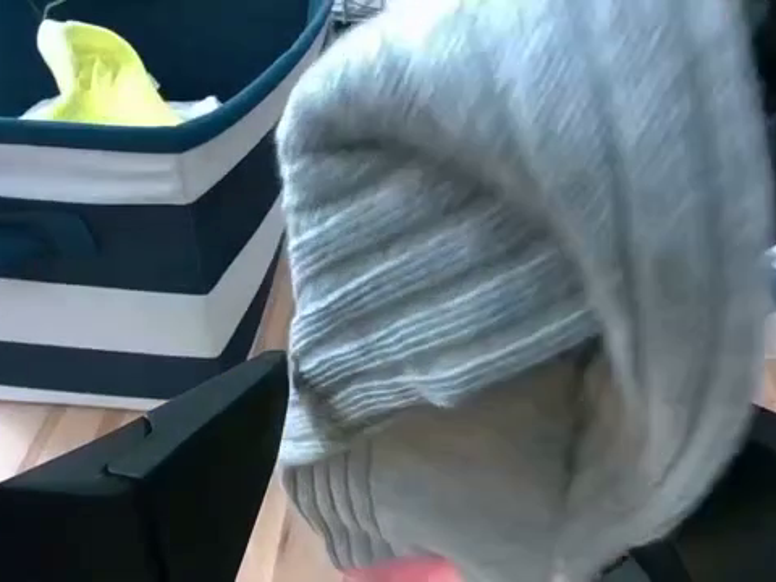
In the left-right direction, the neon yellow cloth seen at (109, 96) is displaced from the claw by 0.239 meters left.
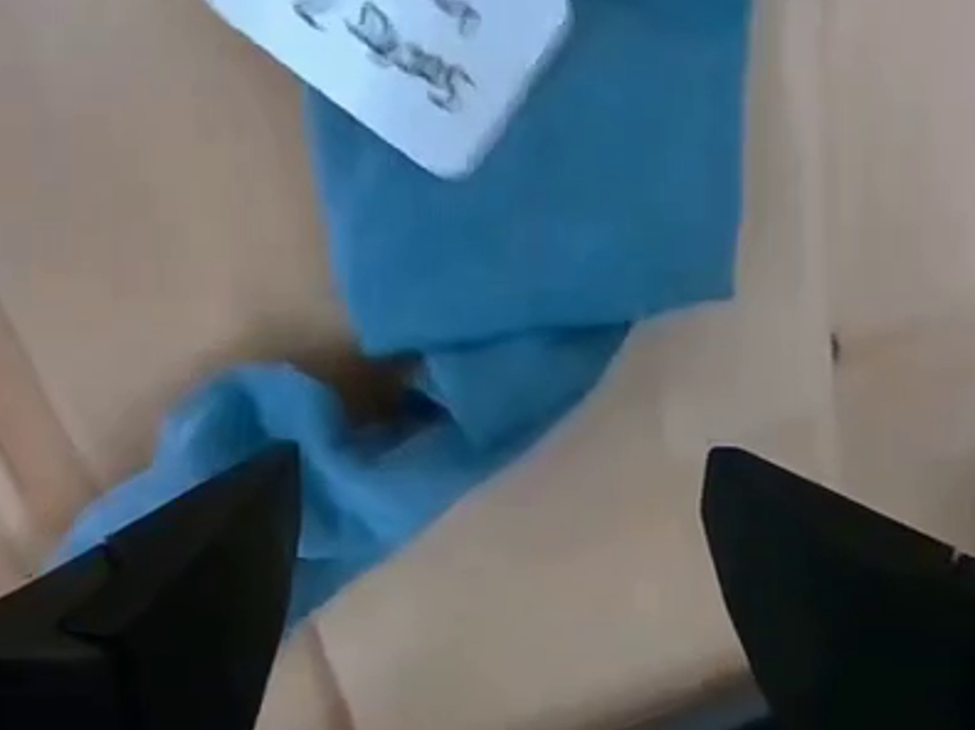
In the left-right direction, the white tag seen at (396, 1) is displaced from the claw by 0.016 meters left.
